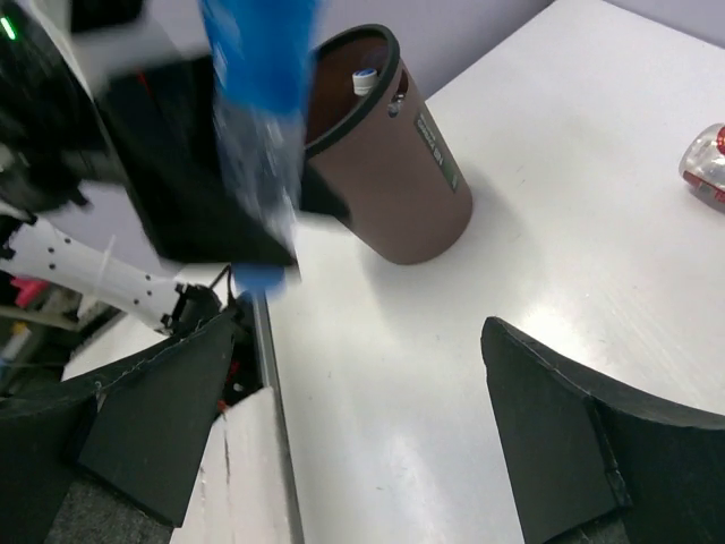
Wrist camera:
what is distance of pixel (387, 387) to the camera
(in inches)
The depth is 21.0 inches.
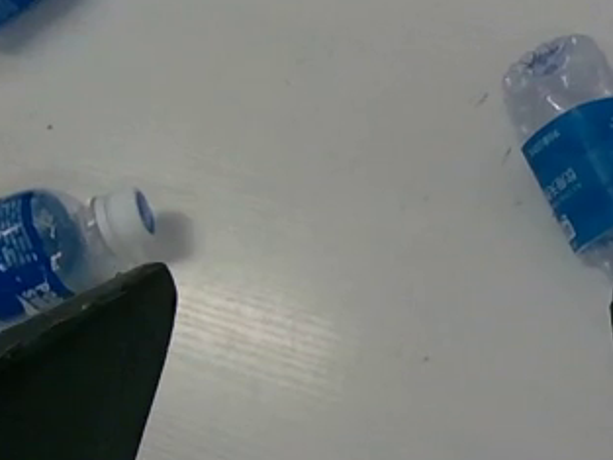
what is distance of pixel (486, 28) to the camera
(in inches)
The depth is 17.5 inches.
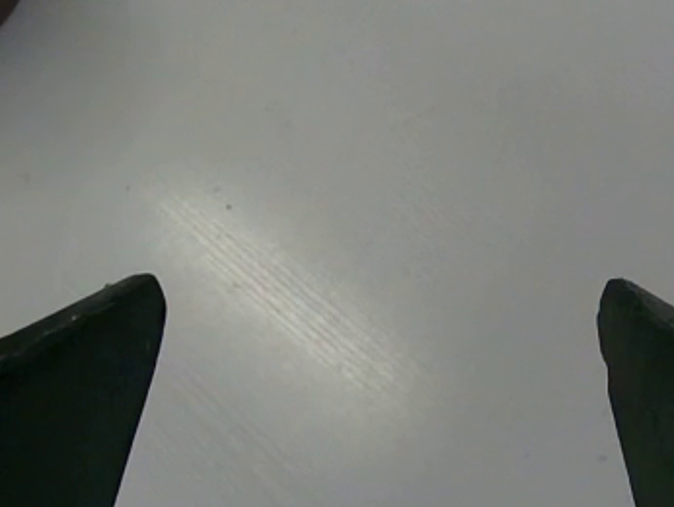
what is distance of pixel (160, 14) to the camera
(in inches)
The depth is 22.7 inches.
